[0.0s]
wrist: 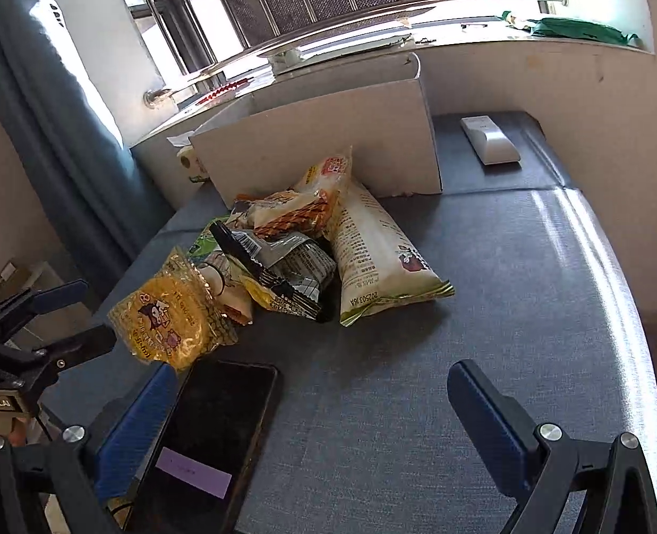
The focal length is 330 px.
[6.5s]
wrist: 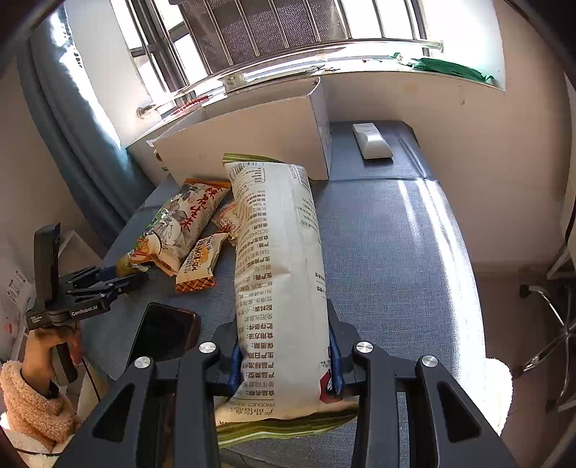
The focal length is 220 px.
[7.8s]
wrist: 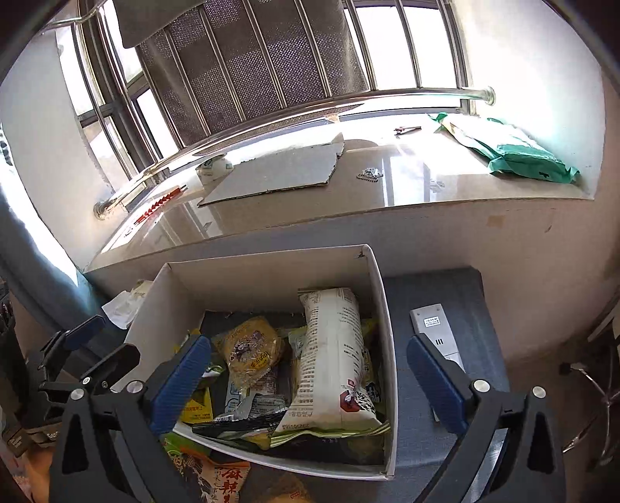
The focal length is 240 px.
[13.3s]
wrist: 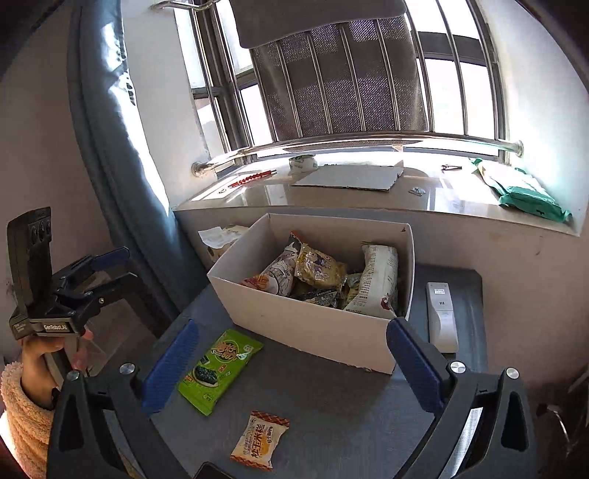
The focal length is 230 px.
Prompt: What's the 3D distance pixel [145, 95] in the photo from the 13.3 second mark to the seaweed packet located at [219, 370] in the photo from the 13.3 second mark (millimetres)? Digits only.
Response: 841

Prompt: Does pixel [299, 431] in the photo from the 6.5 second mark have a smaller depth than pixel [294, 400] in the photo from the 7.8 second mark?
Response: yes

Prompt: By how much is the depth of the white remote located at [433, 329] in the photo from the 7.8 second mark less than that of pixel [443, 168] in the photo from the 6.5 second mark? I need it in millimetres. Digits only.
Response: 185

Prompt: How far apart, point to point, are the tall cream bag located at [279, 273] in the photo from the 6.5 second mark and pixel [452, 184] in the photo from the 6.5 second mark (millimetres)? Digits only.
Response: 614

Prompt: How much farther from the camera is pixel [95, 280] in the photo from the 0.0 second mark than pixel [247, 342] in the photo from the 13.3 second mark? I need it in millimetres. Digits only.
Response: 517

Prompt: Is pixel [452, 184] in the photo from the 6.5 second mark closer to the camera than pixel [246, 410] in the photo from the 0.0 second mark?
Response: no

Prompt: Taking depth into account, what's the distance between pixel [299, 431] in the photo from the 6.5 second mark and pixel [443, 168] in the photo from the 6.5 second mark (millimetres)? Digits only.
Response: 611

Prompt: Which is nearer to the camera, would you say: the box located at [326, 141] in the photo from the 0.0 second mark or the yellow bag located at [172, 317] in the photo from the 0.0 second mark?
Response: yellow bag

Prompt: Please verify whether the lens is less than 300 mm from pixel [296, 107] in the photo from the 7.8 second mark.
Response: no

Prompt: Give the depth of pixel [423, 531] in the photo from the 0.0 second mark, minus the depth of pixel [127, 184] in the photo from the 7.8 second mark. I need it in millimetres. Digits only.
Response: -508

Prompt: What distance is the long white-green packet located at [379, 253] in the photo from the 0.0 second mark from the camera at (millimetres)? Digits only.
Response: 213

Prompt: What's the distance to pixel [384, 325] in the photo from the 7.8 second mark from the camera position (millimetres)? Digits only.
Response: 172

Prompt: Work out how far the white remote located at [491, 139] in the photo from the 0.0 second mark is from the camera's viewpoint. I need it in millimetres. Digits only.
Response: 314

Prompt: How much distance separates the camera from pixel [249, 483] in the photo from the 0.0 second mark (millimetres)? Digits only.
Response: 156

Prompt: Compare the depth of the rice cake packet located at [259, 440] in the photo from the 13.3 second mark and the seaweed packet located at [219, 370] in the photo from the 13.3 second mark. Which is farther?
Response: seaweed packet

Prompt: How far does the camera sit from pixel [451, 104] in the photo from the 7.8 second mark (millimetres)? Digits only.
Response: 544

